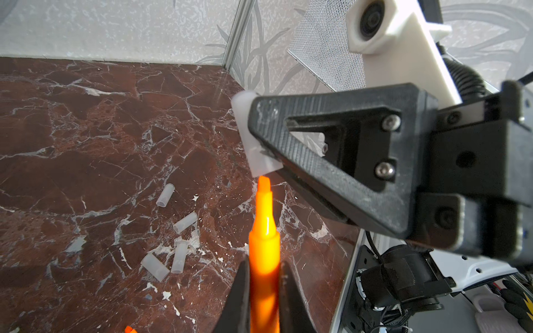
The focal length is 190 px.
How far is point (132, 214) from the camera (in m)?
0.278
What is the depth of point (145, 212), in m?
0.288
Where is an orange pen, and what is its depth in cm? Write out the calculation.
Pixel: (263, 239)
Endpoints: (249, 254), (279, 254)
Size in pixels = 279 − 249 = 30 px
Actual size ≈ 1.3 cm
Depth = focal length × actual size / size in pixels = 190 × 1.3 / 30 = 8.2 cm
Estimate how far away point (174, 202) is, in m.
0.319
